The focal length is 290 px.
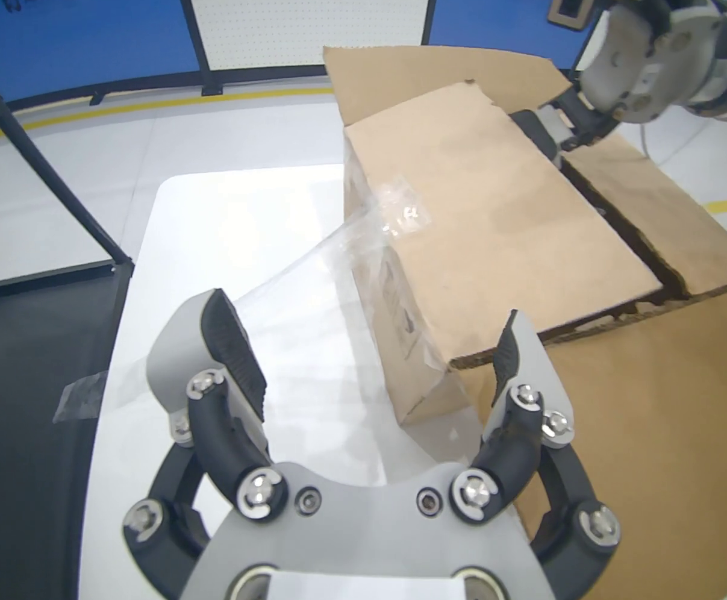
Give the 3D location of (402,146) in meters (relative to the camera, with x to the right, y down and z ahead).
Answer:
(0.031, -0.121, 0.224)

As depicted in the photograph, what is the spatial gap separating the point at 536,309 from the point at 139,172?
1893mm

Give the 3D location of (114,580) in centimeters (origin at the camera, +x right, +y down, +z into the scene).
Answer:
(-19.2, 21.5, 19.8)

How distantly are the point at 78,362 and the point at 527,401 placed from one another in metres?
0.71

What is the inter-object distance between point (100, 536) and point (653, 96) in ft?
1.69

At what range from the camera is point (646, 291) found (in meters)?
0.14

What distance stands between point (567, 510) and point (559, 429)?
0.02 metres

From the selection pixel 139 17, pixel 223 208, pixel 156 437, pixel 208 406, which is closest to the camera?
pixel 208 406

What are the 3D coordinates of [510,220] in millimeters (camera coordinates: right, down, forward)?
(91, -49, 174)

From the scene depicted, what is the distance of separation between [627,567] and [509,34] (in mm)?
2946

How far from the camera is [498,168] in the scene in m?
0.20

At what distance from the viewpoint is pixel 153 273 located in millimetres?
357

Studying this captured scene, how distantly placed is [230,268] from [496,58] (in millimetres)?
408

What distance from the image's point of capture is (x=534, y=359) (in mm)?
97

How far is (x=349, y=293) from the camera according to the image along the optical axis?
35.4 cm

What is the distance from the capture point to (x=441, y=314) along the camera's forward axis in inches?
6.14

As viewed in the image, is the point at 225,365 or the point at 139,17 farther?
the point at 139,17

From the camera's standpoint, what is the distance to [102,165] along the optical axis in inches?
57.01

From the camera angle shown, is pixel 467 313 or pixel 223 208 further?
pixel 223 208

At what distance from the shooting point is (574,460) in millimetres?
73

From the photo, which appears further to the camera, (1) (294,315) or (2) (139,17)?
(2) (139,17)

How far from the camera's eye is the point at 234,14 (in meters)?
1.60

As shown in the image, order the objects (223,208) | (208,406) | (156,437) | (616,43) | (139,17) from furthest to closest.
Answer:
(139,17) > (223,208) > (156,437) > (616,43) > (208,406)
